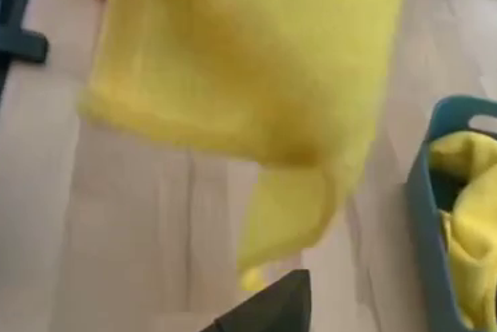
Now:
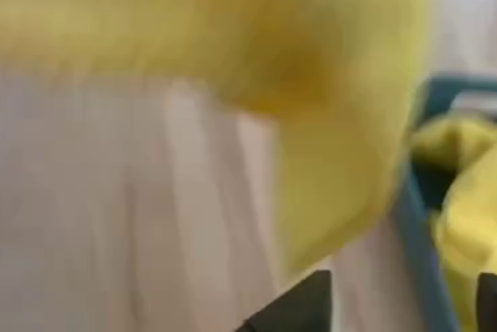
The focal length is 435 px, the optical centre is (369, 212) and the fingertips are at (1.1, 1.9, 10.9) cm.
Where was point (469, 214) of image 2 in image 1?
[475, 217]
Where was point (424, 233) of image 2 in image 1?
[437, 225]
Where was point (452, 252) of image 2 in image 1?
[456, 247]
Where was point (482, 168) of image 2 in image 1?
[491, 178]
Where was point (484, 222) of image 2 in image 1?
[487, 225]
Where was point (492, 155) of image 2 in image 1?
out of view
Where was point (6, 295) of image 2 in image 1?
[88, 241]
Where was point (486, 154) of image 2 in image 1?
[496, 167]
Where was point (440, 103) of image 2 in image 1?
[457, 123]
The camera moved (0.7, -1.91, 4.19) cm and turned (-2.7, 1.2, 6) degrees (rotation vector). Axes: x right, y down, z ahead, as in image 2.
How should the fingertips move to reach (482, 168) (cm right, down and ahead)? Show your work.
In image 1: (491, 178)
Lens distortion: small
Corrected for the turn = (491, 178) rotated by (2.7, -1.2, -6) degrees = (477, 145)
Disparity in y = 145 - 168 = -23 px
Pixels from centre = 145 - 212 = -67 px
Depth = (focal length * move down - pixels from centre * move ahead) / disparity = (435 * (-1.91) - (-67) * 4.19) / (-23) = (-830.85 - (-280.73)) / (-23) = -550.12 / (-23) = 23.9 cm
Right of the camera = (x - centre x) * depth / focal length = (482 - 369) * 23.9 / 435 = 6.2 cm
Down from the camera = (y - centre y) * depth / focal length = (168 - 212) * 23.9 / 435 = -2.4 cm
From the fingertips = (right, down, depth) - fingertips = (6.2, -2.4, 23.9) - (1.1, 1.9, 10.9) = (5.1, -4.3, 13.0) cm
Is that point where the fingertips would close? no
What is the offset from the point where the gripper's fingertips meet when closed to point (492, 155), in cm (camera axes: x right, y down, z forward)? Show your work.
In image 1: out of view, so can't triangulate
Depth ≈ 24.7 cm
Right of the camera = (x - centre x) * depth / focal length = (492 - 369) * 24.7 / 435 = 7.0 cm
Down from the camera = (y - centre y) * depth / focal length = (155 - 212) * 24.7 / 435 = -3.2 cm
From the fingertips = (right, down, depth) - fingertips = (7.0, -3.2, 24.7) - (1.1, 1.9, 10.9) = (5.9, -5.1, 13.8) cm
Is that point where the fingertips would close? no
